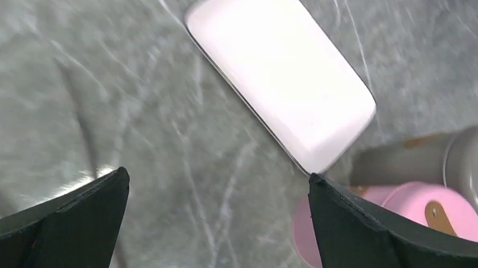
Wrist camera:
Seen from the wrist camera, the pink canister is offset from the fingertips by one hundred seventy-three millimetres to the right.
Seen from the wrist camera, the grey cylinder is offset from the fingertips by two hundred fifteen millimetres to the right.
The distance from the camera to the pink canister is two hundred fifty-six millimetres.
